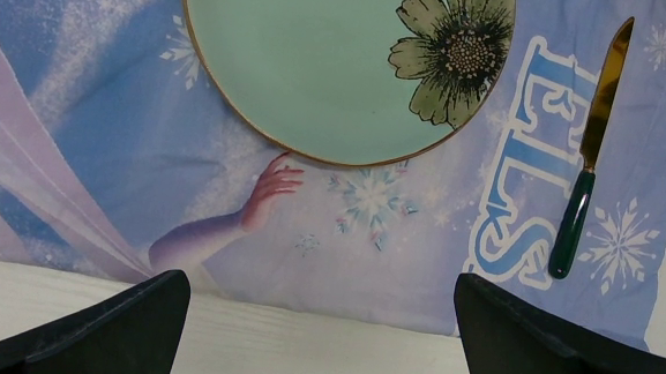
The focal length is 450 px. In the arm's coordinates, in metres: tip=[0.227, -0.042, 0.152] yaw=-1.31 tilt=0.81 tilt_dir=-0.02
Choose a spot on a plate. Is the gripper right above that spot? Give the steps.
Plate: pixel (357, 53)
Where the gripper would land: (269, 231)
Gap right in the image ≈ 0.055 m
Gap up in the image ≈ 0.108 m
Image right, in the arm's axes = (cos(yaw), sin(yaw)) = (cos(-1.31), sin(-1.31)) = (0.258, -0.966)
Image up, in the arm's axes = (-sin(yaw), cos(yaw)) = (0.966, 0.258)
Move = gap right × image right + gap up × image up = 0.055 × (0.258, -0.966) + 0.108 × (0.966, 0.258) = (0.119, -0.025) m
Target = tip + move = (0.227, -0.042) + (0.119, -0.025) = (0.346, -0.067) m
Distance to move = √(0.119² + (-0.025)²) = 0.122 m
Lined up (within 0.02 m)? 0.122 ≥ 0.02, so no
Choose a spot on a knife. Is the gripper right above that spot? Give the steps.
Knife: pixel (569, 232)
Where the gripper would land: (269, 231)
Gap right in the image ≈ 0.219 m
Gap up in the image ≈ -0.008 m
Image right, in the arm's axes = (cos(yaw), sin(yaw)) = (cos(-1.31), sin(-1.31)) = (0.258, -0.966)
Image up, in the arm's axes = (-sin(yaw), cos(yaw)) = (0.966, 0.258)
Move = gap right × image right + gap up × image up = 0.219 × (0.258, -0.966) + (-0.008) × (0.966, 0.258) = (0.049, -0.214) m
Target = tip + move = (0.227, -0.042) + (0.049, -0.214) = (0.276, -0.256) m
Distance to move = √(0.049² + (-0.214)²) = 0.220 m
Lined up (within 0.02 m)? 0.220 ≥ 0.02, so no
